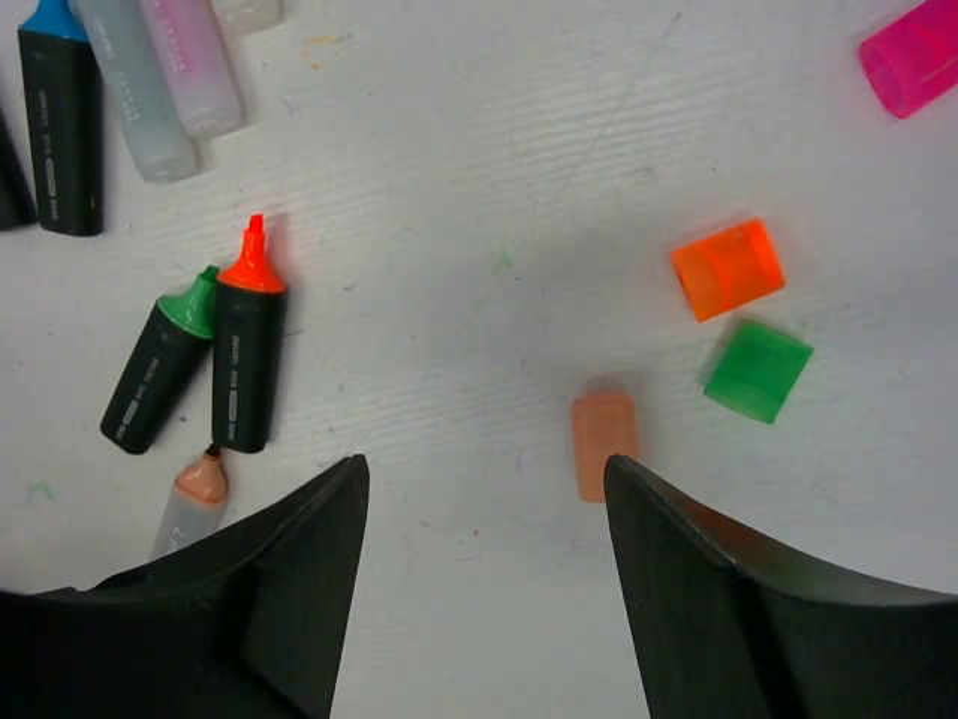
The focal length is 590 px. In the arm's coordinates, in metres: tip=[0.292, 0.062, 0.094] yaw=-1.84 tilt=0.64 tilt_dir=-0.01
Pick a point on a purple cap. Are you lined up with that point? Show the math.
Purple cap: pixel (909, 60)
Going straight down, the gripper lands at: (528, 359)
Gap right in the picture ≈ 0.113 m
Gap up in the picture ≈ 0.099 m
Picture right, in the arm's axes = (cos(yaw), sin(yaw)) = (cos(-1.84), sin(-1.84)) = (-0.266, -0.964)
Picture up, in the arm's axes = (-sin(yaw), cos(yaw)) = (0.964, -0.266)
Move = gap right × picture right + gap up × picture up = 0.113 × (-0.266, -0.964) + 0.099 × (0.964, -0.266) = (0.065, -0.135) m
New position = tip + move = (0.292, 0.062) + (0.065, -0.135) = (0.357, -0.073) m
Length of the move = √(0.065² + (-0.135)²) = 0.150 m
Lined up (within 0.02 m)? 0.150 ≥ 0.02, so no
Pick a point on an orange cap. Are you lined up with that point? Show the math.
Orange cap: pixel (729, 268)
Going straight down, the gripper lands at: (528, 359)
Gap right in the picture ≈ 0.069 m
Gap up in the picture ≈ 0.037 m
Picture right, in the arm's axes = (cos(yaw), sin(yaw)) = (cos(-1.84), sin(-1.84)) = (-0.266, -0.964)
Picture up, in the arm's axes = (-sin(yaw), cos(yaw)) = (0.964, -0.266)
Move = gap right × picture right + gap up × picture up = 0.069 × (-0.266, -0.964) + 0.037 × (0.964, -0.266) = (0.017, -0.076) m
New position = tip + move = (0.292, 0.062) + (0.017, -0.076) = (0.309, -0.014) m
Length of the move = √(0.017² + (-0.076)²) = 0.078 m
Lined up (within 0.02 m)? 0.078 ≥ 0.02, so no
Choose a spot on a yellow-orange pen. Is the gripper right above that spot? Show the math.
Yellow-orange pen: pixel (201, 487)
Going straight down, the gripper lands at: (528, 359)
Gap right in the picture ≈ -0.142 m
Gap up in the picture ≈ -0.062 m
Picture right, in the arm's axes = (cos(yaw), sin(yaw)) = (cos(-1.84), sin(-1.84)) = (-0.266, -0.964)
Picture up, in the arm's axes = (-sin(yaw), cos(yaw)) = (0.964, -0.266)
Move = gap right × picture right + gap up × picture up = -0.142 × (-0.266, -0.964) + (-0.062) × (0.964, -0.266) = (-0.022, 0.153) m
New position = tip + move = (0.292, 0.062) + (-0.022, 0.153) = (0.270, 0.215) m
Length of the move = √((-0.022)² + 0.153²) = 0.155 m
Lined up (within 0.02 m)? 0.155 ≥ 0.02, so no
